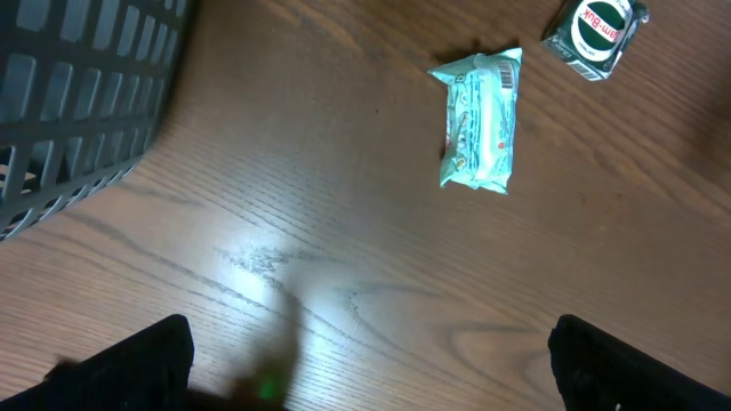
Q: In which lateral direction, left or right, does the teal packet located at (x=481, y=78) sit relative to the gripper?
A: right
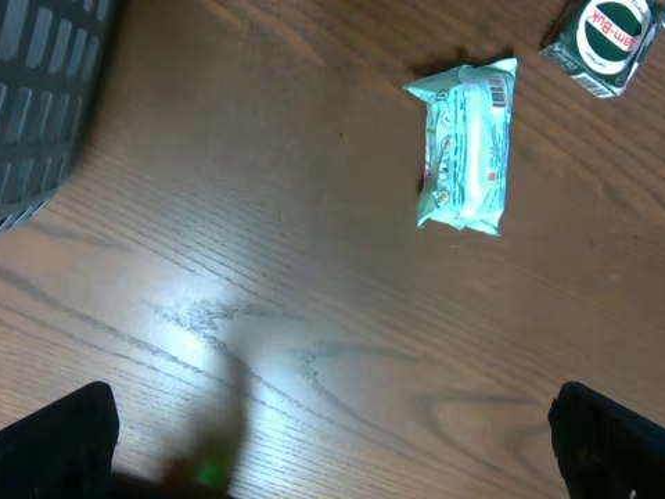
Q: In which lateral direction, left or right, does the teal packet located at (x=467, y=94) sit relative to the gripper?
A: right
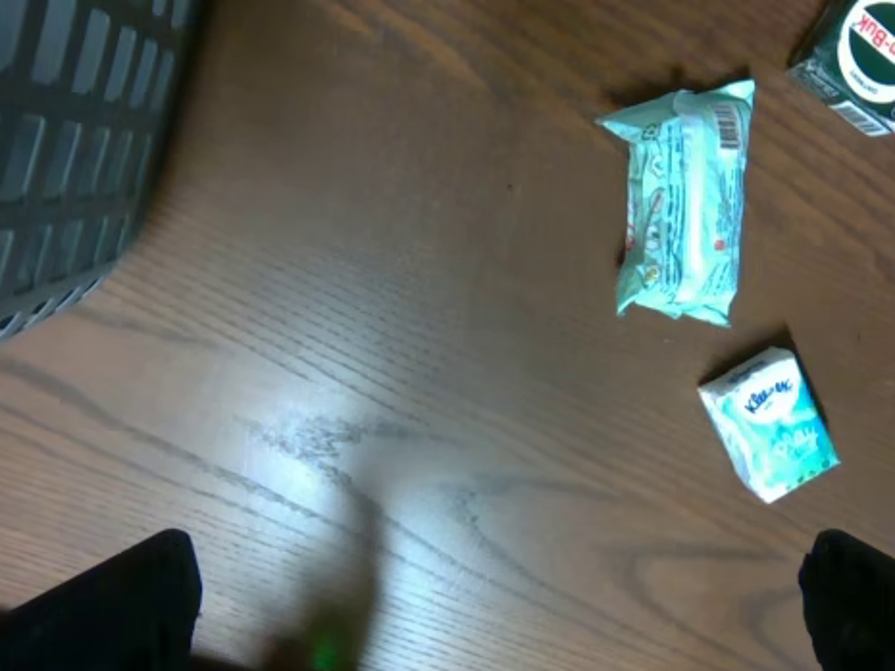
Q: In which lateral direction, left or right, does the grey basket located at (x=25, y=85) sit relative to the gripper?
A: left
